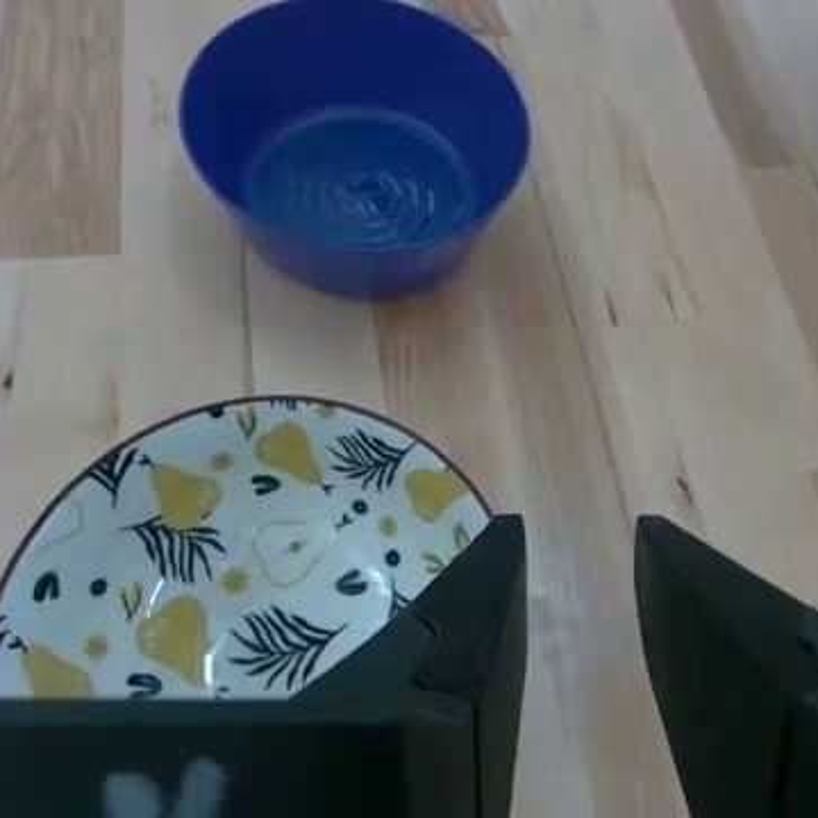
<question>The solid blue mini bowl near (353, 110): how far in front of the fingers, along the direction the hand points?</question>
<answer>Still 23.5 cm.</answer>
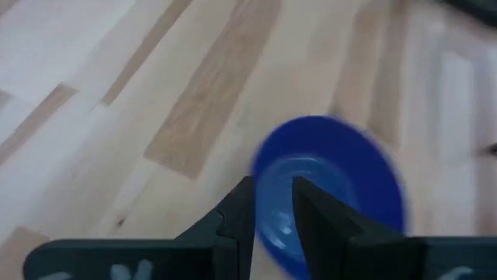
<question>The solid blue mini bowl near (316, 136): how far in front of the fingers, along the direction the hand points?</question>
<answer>Still 9.6 cm.</answer>
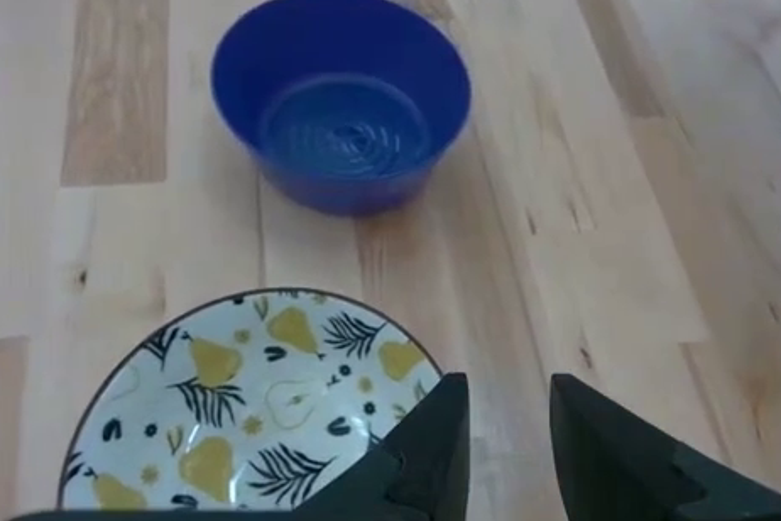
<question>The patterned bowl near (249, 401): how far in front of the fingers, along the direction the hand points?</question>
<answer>Still 9.0 cm.</answer>
